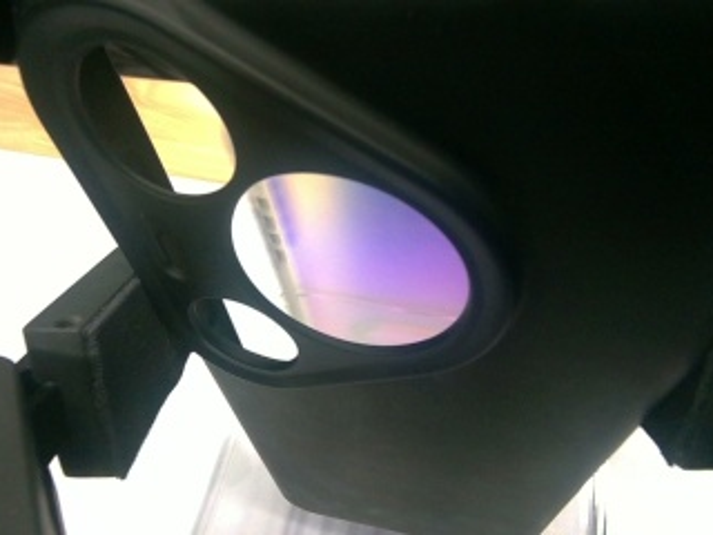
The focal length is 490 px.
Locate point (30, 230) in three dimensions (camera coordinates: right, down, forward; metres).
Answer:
(-0.199, -0.022, 0.289)

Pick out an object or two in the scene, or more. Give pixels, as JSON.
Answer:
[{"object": "black phone case", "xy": [562, 224]}]

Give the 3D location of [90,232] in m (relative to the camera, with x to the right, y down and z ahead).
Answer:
(-0.157, -0.020, 0.280)

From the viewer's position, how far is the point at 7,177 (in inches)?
12.45

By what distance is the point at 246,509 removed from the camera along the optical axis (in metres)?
0.191

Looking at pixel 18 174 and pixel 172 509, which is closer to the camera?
pixel 172 509

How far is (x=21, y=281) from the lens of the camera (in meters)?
0.271

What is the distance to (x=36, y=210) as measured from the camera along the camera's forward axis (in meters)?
0.296

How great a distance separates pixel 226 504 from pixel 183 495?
0.021 metres

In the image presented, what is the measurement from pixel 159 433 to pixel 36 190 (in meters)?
0.193

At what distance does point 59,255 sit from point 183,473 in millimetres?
154

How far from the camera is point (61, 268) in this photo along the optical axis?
271 millimetres

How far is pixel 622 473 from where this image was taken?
7.03 inches

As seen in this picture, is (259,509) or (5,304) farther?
(5,304)

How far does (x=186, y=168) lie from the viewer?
1.064ft

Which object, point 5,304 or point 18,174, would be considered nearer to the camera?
point 5,304

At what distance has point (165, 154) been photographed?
0.334 meters
